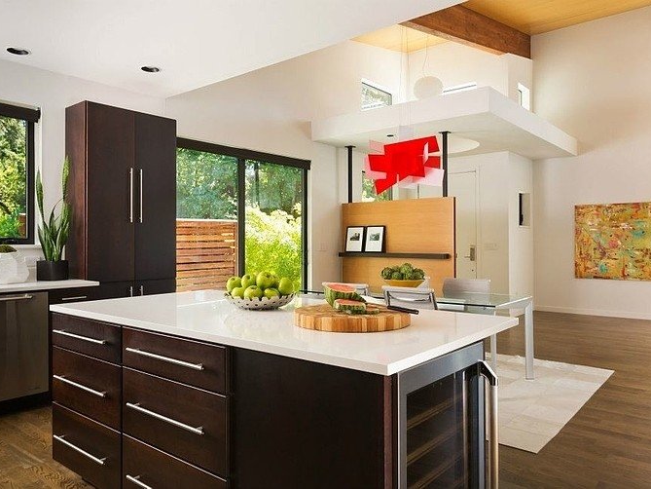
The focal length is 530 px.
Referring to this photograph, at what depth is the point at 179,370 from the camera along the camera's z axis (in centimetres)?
194

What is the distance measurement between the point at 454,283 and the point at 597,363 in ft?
5.54

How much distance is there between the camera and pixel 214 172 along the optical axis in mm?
6081

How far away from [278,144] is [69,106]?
2.78 meters

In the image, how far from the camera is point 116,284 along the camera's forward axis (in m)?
4.42

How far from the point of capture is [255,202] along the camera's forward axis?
659 centimetres

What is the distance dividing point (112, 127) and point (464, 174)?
19.4 ft

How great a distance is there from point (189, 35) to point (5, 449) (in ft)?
9.59

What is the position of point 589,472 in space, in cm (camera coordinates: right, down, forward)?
(135, 117, 273)

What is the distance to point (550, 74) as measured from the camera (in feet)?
29.1

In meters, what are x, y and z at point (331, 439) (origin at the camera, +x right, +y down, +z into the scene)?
(0.02, 0.56, 1.52)

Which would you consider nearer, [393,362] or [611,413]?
[393,362]

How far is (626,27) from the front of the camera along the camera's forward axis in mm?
8173

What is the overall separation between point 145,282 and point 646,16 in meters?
8.16

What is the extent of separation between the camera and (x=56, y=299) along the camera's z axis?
12.8 ft

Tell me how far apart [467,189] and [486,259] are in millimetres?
1187

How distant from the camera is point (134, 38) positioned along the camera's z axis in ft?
12.6

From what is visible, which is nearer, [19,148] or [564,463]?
[564,463]

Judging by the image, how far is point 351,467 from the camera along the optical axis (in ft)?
4.82

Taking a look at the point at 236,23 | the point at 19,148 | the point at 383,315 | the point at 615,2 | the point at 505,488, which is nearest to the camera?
the point at 383,315

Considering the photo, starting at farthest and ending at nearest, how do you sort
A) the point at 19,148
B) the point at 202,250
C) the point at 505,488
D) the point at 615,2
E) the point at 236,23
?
the point at 615,2, the point at 202,250, the point at 19,148, the point at 236,23, the point at 505,488

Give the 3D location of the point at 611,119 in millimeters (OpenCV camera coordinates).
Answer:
(4474, -1956, 8320)

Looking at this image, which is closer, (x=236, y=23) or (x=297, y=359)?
(x=297, y=359)
